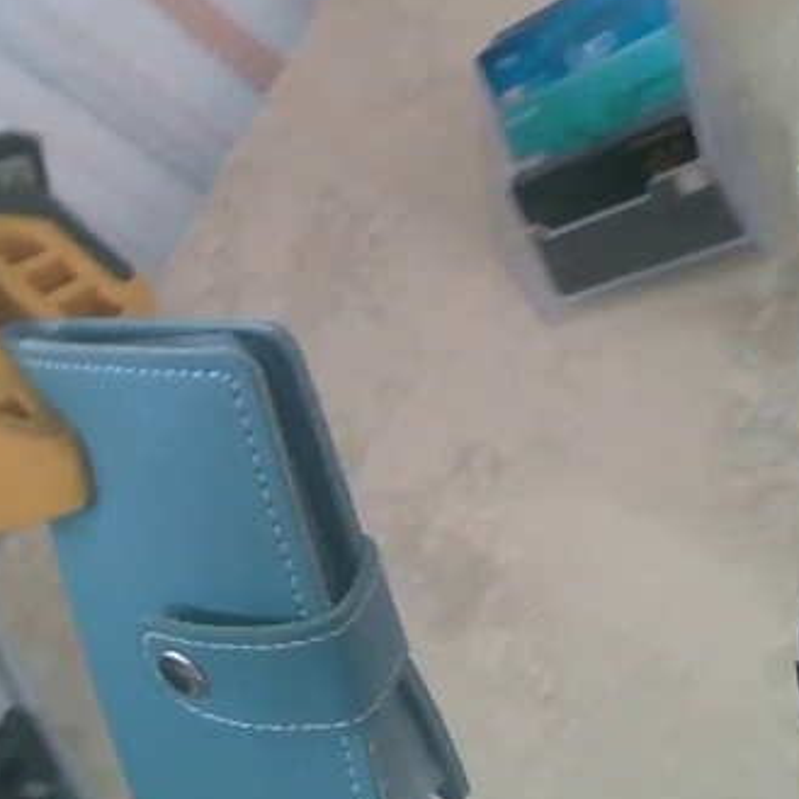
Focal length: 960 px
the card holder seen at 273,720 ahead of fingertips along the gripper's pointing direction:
3.5 centimetres.
